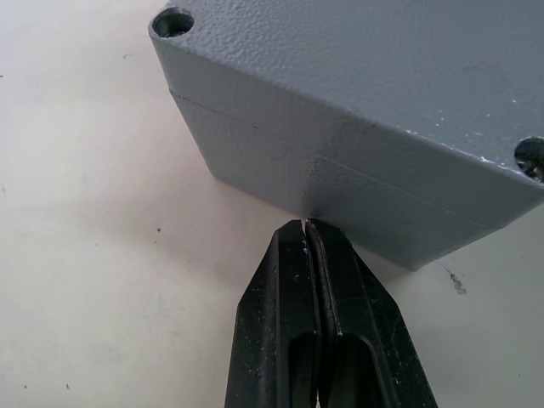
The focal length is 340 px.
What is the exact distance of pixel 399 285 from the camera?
0.315 ft

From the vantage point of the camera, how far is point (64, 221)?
107 mm

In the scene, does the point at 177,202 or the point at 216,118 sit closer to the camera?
the point at 216,118

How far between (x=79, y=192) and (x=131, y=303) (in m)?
0.042

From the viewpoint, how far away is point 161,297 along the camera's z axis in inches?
3.81

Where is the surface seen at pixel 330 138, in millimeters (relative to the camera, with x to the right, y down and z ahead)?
(10, -12, 61)

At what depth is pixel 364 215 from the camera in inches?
3.06

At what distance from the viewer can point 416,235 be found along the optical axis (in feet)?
0.249

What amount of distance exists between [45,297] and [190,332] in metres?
0.046

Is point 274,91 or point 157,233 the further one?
point 157,233

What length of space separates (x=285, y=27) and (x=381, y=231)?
5.0cm

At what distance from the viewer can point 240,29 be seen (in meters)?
0.059

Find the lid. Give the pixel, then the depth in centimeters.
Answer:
(409, 59), 5.8 centimeters

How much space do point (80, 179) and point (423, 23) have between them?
10.9 centimetres

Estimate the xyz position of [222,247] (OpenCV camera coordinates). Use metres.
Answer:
(-0.015, 0.014, 0.102)

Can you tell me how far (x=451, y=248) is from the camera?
7.5cm

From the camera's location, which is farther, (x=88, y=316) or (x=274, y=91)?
(x=88, y=316)

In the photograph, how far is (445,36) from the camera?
0.060 metres
